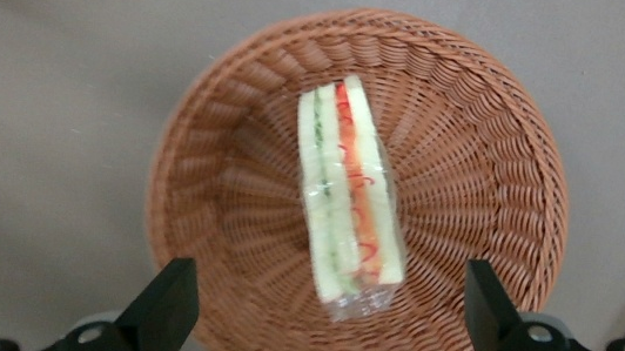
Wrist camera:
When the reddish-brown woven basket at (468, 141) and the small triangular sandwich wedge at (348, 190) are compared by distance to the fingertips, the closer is the small triangular sandwich wedge.
